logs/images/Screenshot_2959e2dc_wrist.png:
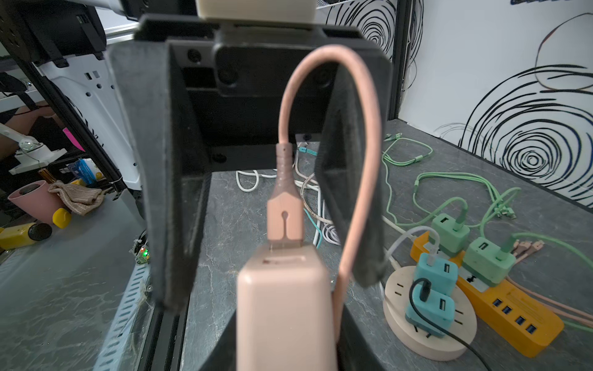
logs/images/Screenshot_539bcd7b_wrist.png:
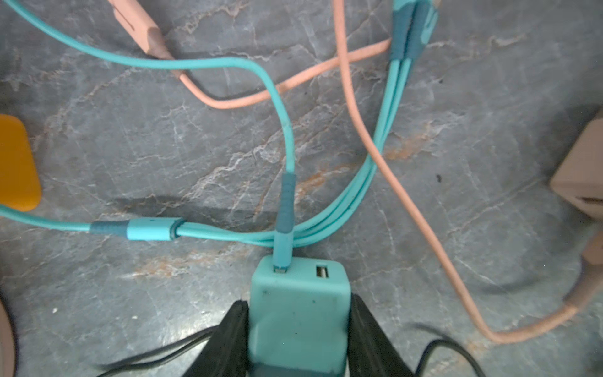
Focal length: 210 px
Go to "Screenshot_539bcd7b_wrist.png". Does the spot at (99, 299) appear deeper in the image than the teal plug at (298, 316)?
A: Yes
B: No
A
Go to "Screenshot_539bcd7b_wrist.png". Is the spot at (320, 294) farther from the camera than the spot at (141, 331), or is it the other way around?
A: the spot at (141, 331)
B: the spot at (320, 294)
A
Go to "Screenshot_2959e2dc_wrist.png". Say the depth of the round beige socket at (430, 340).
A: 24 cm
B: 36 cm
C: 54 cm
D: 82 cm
A
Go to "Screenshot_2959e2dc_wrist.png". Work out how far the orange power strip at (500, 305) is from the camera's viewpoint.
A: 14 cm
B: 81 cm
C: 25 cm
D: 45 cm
C
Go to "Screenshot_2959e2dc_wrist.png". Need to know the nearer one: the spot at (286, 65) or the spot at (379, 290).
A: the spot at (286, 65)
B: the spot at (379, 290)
A
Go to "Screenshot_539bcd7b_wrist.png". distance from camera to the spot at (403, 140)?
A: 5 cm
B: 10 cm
B
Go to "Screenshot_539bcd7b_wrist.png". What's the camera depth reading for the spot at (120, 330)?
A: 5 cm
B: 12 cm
B
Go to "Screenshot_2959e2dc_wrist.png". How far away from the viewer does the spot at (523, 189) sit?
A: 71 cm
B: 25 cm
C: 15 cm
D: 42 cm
D
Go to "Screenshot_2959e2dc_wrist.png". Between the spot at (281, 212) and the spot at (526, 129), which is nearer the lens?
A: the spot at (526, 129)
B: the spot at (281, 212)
B
